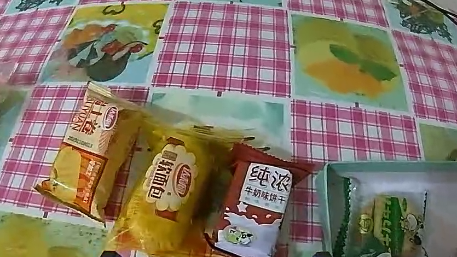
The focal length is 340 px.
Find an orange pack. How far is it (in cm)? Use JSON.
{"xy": [86, 158], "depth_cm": 22.3}
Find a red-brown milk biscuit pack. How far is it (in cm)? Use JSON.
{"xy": [260, 213], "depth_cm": 21.3}
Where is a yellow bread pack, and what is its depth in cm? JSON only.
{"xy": [169, 203], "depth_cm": 19.4}
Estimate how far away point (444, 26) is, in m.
0.333
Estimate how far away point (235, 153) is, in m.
0.233
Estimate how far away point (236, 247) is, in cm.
20.3
